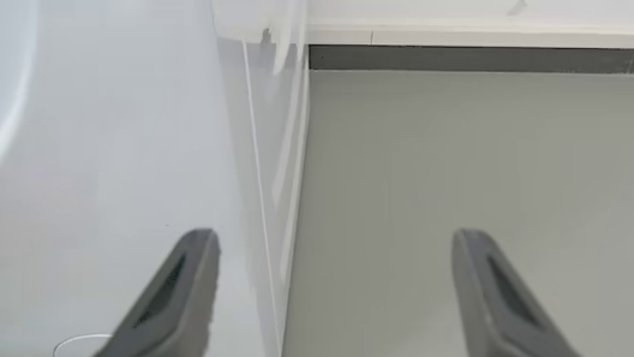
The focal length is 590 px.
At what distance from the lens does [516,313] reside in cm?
8.9

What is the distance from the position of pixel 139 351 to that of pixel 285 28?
0.48m

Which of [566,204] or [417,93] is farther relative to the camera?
[417,93]

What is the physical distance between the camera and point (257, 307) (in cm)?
40.2

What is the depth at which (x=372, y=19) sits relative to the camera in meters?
0.89

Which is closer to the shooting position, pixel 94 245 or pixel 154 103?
pixel 154 103

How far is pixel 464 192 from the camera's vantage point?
2.401ft

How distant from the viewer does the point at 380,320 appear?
597 mm

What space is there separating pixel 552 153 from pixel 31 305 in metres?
0.64

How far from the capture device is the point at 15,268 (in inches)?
14.99

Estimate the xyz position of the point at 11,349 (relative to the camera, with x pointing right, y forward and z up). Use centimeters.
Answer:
(-23.8, 45.1, -13.2)

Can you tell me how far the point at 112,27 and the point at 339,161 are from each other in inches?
21.28

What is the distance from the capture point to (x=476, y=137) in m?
0.81

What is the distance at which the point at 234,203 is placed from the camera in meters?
0.33

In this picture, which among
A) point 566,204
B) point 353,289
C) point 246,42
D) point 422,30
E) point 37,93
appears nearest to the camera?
point 37,93

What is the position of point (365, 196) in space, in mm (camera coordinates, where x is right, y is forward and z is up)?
(59, 735, -23)

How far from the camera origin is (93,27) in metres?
0.26

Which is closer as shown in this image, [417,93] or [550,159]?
[550,159]

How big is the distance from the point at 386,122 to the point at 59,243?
56.0 centimetres

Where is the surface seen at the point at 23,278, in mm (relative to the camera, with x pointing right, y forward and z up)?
(-194, 388, -66)

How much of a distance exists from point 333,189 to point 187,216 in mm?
419

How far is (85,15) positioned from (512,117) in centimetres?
69.5

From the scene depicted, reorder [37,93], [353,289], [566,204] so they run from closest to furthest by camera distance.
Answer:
[37,93], [353,289], [566,204]
